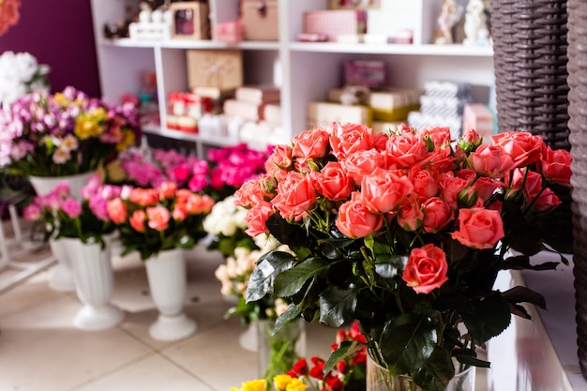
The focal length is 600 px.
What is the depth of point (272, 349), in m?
1.777
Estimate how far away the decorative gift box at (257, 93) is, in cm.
301.8
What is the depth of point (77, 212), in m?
2.379
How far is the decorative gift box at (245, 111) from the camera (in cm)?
307.4
